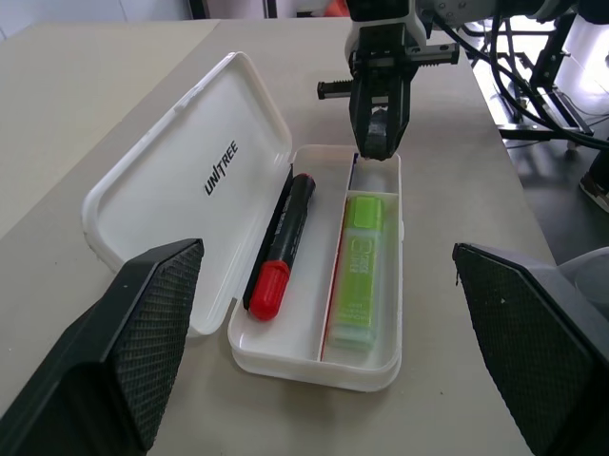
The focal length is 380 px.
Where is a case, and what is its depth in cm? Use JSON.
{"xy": [204, 176], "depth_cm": 21.6}
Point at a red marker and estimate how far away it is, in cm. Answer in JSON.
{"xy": [273, 275], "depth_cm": 22.5}
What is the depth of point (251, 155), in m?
0.27
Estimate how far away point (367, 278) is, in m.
0.23
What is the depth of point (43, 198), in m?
0.34
